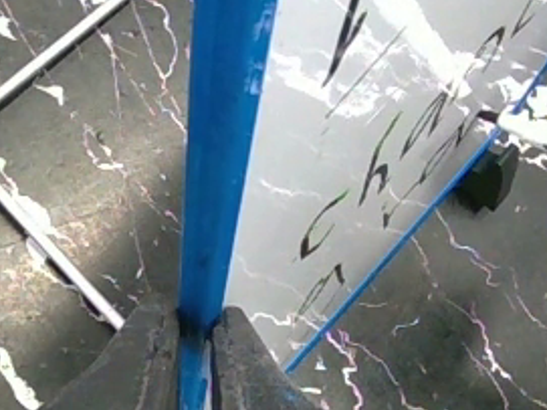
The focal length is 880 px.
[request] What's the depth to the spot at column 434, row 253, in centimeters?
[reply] Roughly 36.8 cm.
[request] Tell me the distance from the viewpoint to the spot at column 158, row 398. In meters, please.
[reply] The camera is 0.096 m from the spot at column 158, row 398.
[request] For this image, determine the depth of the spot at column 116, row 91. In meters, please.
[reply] Looks like 0.340 m.
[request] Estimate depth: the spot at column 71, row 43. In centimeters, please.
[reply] Maybe 33.4 cm.
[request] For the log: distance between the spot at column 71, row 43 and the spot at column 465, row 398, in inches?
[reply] About 8.3 in, straight-line.
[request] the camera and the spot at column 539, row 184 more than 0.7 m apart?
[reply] no
